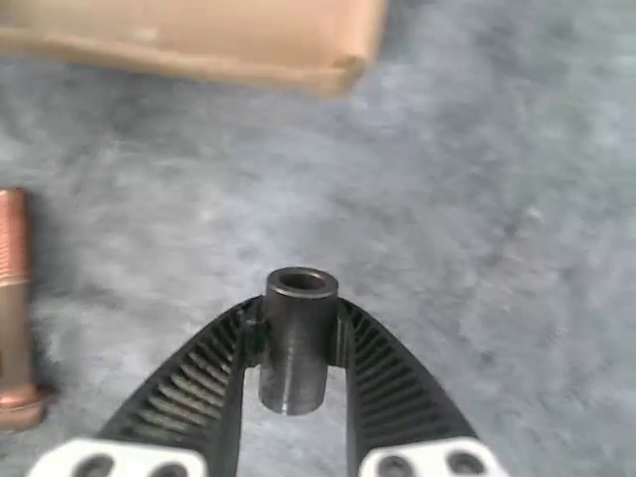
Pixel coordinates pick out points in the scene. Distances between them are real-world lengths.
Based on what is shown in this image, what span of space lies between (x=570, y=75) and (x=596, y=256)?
0.185ft

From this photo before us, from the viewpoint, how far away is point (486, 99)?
5.40 inches

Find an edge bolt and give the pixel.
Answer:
(12, 299)

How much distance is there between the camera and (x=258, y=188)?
0.469 feet

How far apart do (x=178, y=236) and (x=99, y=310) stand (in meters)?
0.037

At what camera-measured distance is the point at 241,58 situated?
0.136m

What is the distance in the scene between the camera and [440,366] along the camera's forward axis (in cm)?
14.8

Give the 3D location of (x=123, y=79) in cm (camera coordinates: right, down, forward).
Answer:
(-5.9, -4.8, 14.0)

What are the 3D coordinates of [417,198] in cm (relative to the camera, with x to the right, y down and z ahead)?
(3.3, -1.2, 14.2)

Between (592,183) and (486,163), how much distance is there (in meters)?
0.033

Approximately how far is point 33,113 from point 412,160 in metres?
0.120

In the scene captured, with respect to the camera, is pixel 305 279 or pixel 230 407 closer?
pixel 230 407

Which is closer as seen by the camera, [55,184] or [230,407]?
[230,407]

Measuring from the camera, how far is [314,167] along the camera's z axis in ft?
0.464

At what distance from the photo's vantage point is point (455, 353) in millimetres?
148

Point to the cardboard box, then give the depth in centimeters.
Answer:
(200,41), 13.5 centimeters

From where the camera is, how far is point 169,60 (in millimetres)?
110

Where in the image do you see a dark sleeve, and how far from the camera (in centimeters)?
(296, 363), 11.5 centimeters

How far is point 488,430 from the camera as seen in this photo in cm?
15.1
